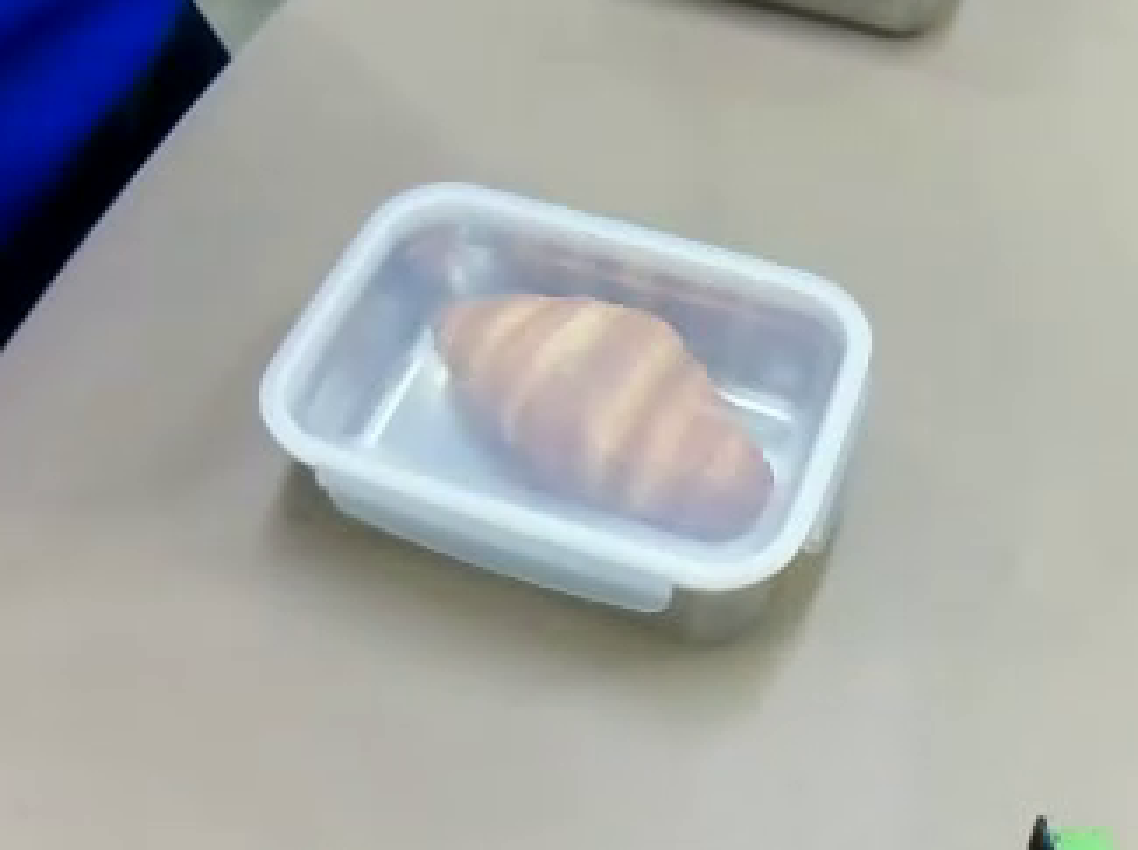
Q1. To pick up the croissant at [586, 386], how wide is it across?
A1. 7.1 centimetres

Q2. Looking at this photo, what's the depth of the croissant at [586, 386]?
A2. 43.7 centimetres

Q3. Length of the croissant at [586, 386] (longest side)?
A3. 12.7 centimetres

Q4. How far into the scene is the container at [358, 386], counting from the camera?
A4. 45.8 centimetres

